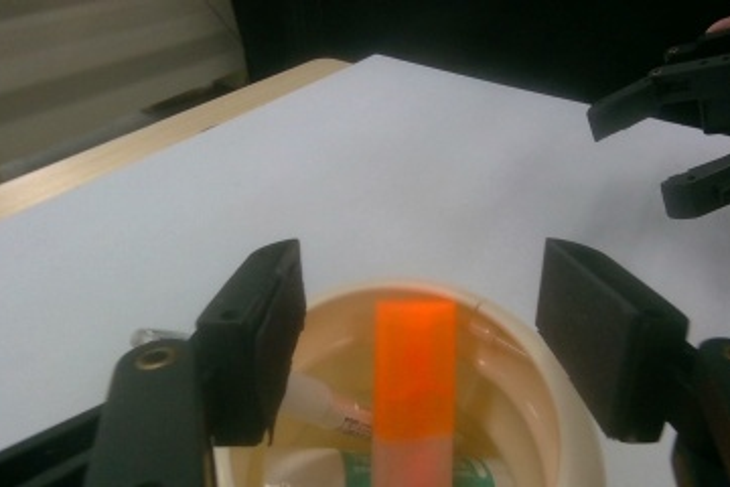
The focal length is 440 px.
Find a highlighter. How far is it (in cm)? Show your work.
Location: (416, 321)
Edge pixels: (373, 392), (452, 394)
Size in pixels = √((452 - 373)² + (394 - 392)²) = 79 px
Real size ≈ 2.3 cm
Distance = focal length × real size / size in pixels = 440 × 2.3 / 79 = 12.8 cm
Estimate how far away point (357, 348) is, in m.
0.146
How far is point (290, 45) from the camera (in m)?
1.379
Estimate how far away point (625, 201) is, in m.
0.336
